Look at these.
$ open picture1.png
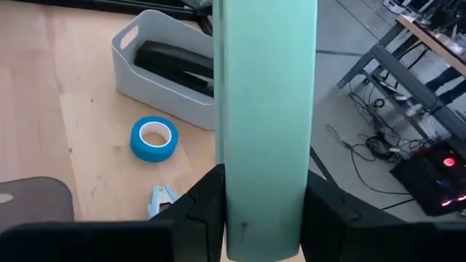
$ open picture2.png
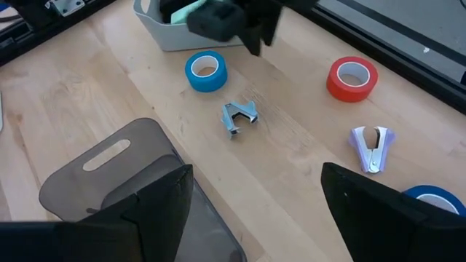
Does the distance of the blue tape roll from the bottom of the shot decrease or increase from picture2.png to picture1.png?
decrease

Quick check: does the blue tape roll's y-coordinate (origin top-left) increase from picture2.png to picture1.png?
yes

